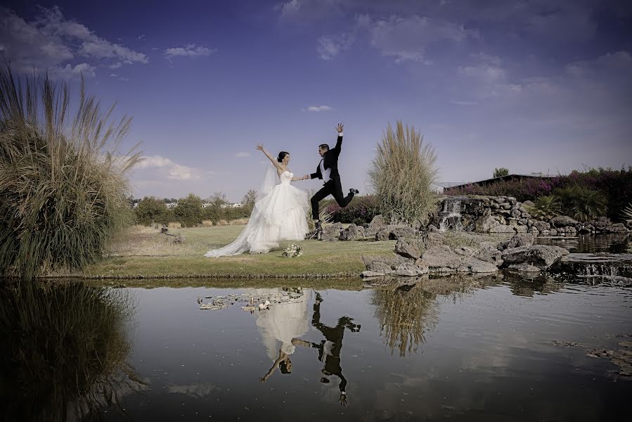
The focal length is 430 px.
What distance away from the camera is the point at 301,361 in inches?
186

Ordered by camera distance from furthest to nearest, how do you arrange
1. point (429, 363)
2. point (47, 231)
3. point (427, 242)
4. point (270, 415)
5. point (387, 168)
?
point (387, 168) > point (427, 242) > point (47, 231) > point (429, 363) > point (270, 415)

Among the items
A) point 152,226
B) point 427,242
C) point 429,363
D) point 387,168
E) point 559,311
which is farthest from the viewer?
point 152,226

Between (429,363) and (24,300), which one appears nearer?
(429,363)

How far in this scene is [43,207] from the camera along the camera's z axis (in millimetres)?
9688

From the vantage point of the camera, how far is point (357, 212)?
94.4ft

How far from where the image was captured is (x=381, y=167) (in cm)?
1723

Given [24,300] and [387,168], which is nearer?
[24,300]

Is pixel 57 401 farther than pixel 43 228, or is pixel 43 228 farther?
pixel 43 228

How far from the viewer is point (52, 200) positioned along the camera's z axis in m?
9.73

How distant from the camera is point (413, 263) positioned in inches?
423

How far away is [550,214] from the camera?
2366 centimetres

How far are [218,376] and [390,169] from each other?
13.4 m

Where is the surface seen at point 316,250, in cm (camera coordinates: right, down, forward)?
(2, 114, 1264)

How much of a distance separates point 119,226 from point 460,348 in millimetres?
8278

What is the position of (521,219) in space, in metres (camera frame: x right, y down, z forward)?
(10.95, 0.47, 23.02)

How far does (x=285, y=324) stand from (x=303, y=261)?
4420 mm

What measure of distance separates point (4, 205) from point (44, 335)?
17.7 feet

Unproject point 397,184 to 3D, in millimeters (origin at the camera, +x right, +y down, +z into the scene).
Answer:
(3105, -1004, 16484)

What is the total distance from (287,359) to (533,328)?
3.40 meters

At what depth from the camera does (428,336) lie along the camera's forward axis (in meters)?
5.52

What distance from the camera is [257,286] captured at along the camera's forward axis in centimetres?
893

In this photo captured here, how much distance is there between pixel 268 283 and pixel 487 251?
21.2 ft
